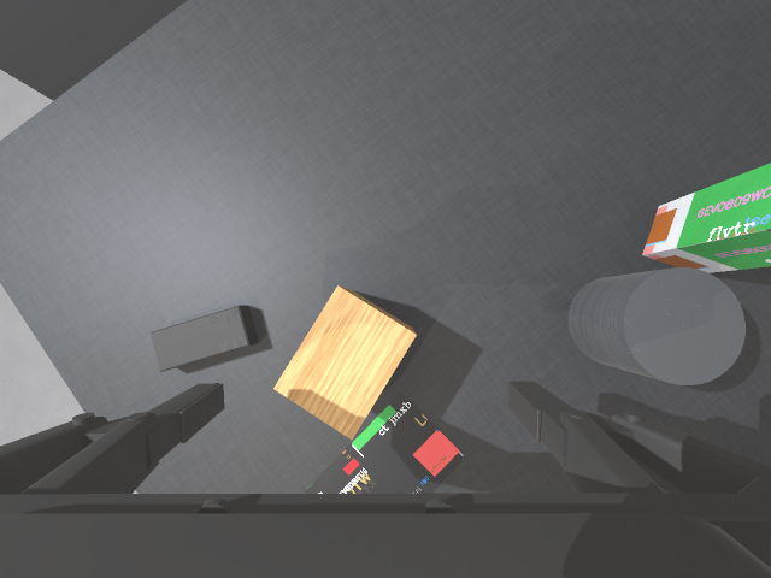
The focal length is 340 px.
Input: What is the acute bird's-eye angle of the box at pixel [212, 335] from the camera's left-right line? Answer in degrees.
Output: 17
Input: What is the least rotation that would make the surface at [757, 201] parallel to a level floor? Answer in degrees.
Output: 90
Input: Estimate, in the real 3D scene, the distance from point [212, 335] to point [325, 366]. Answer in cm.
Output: 8.3
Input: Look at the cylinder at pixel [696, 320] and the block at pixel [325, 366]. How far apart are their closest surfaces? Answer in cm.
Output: 9.3
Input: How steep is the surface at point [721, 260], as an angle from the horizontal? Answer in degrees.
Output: 90
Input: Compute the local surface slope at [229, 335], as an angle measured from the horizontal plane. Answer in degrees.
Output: 0
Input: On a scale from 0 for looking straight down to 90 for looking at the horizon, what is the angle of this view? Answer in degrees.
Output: 4
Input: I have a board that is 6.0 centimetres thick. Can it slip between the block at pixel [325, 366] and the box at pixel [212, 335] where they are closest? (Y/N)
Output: N.
